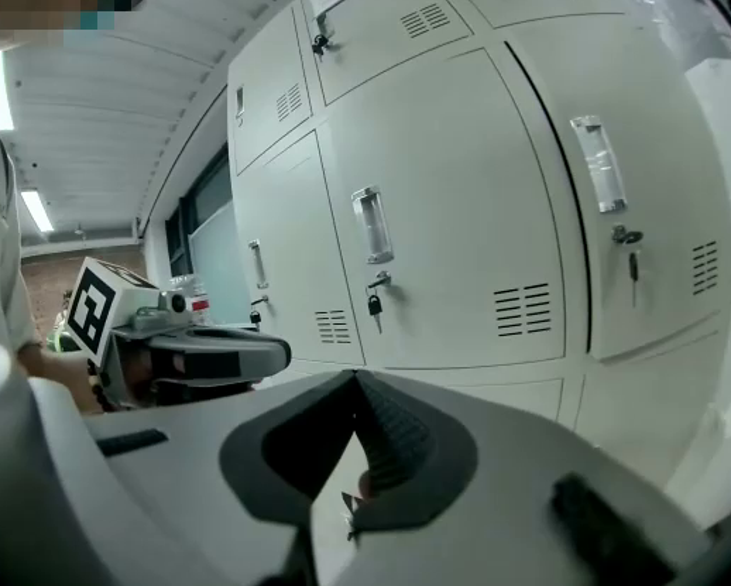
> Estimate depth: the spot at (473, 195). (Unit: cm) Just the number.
22.5
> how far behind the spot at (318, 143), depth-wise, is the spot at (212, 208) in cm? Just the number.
174.5
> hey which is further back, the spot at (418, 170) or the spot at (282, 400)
spot at (418, 170)
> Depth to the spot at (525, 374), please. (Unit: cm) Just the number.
24.7
